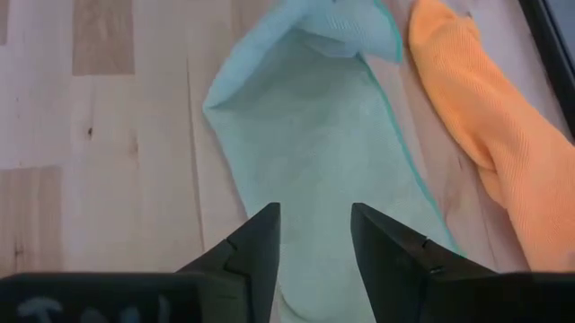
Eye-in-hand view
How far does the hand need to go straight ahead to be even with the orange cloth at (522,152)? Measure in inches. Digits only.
6.4
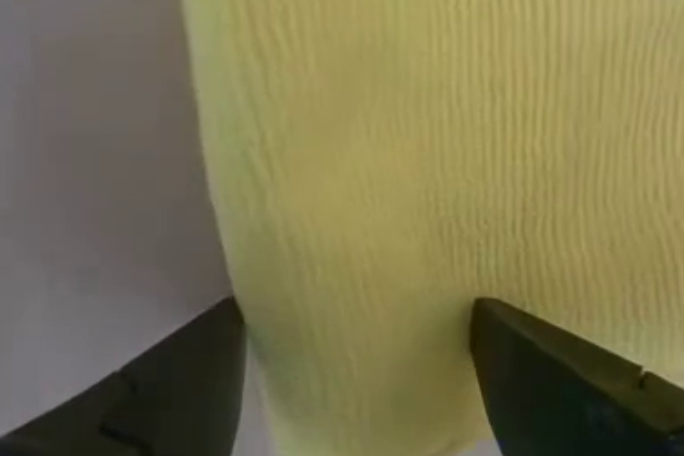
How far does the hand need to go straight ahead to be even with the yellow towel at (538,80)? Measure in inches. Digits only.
0.2
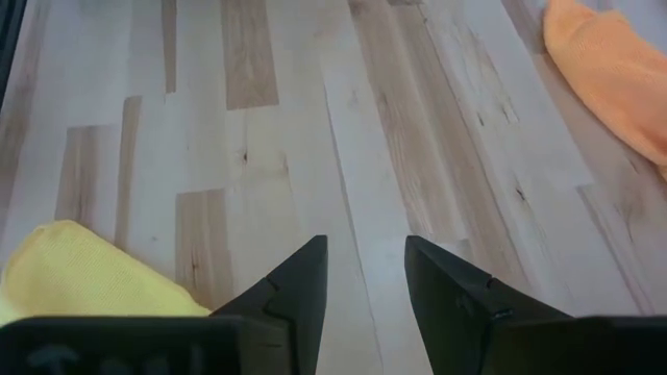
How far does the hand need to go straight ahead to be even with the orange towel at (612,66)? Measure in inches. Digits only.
9.0
